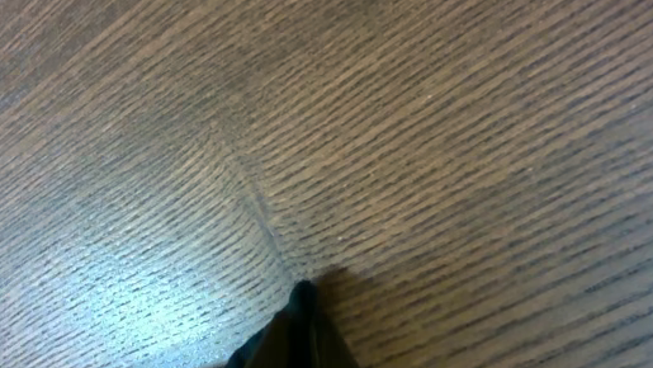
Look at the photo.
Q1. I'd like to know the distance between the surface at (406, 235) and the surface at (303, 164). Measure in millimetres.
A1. Close to 30 millimetres.

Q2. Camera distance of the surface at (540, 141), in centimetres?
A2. Maybe 9.0 centimetres.

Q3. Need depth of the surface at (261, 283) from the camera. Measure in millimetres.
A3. Somewhere near 104 millimetres.

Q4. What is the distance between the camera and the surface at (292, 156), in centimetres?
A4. I'd say 10.3 centimetres.

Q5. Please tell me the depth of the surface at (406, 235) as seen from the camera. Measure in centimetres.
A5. Depth: 9.6 centimetres.

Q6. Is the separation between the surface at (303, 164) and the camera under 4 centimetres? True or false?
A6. false

